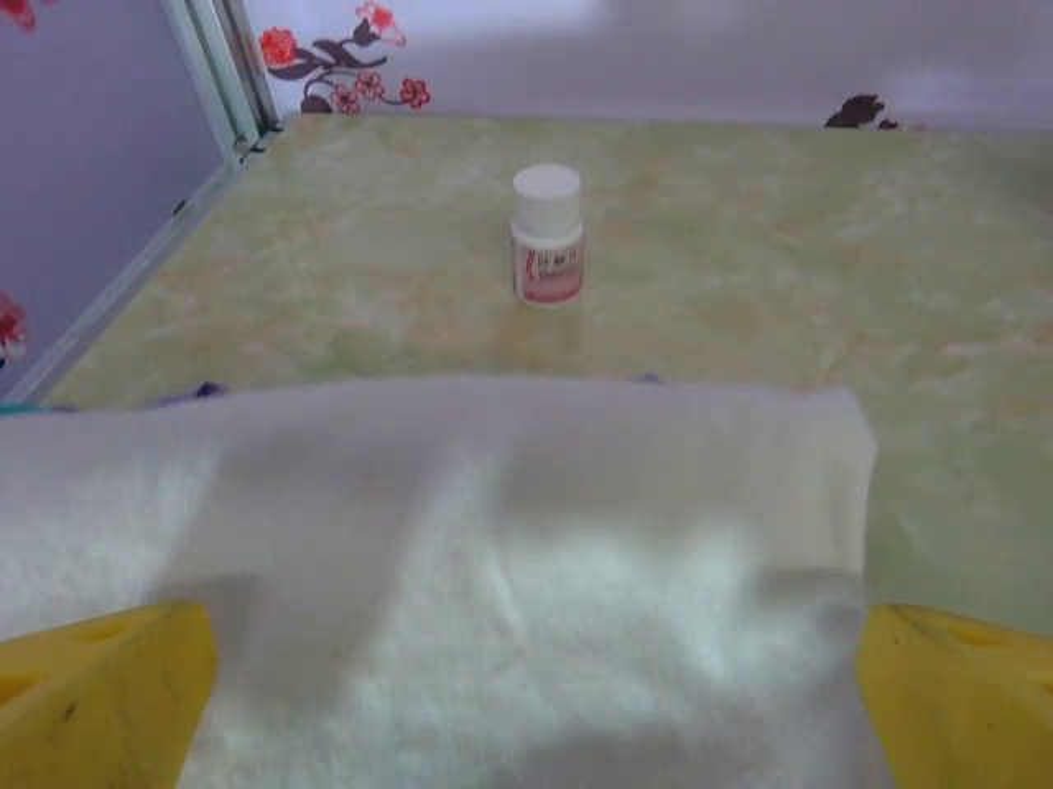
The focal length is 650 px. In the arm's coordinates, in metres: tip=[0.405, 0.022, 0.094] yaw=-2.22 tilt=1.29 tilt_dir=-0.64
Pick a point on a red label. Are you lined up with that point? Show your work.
Red label: pixel (547, 239)
Where the gripper would land, going straight down: (543, 760)
Gap right in the image ≈ 0.002 m
Gap up in the image ≈ 0.166 m
Image right, in the arm's axes = (cos(yaw), sin(yaw)) = (cos(-2.22), sin(-2.22)) = (-0.605, -0.797)
Image up, in the arm's axes = (-sin(yaw), cos(yaw)) = (0.797, -0.605)
Move = gap right × image right + gap up × image up = 0.002 × (-0.605, -0.797) + 0.166 × (0.797, -0.605) = (0.131, -0.102) m
New position = tip + move = (0.405, 0.022) + (0.131, -0.102) = (0.536, -0.080) m
Length of the move = √(0.131² + (-0.102)²) = 0.166 m
Lined up (within 0.02 m)? 0.166 ≥ 0.02, so no
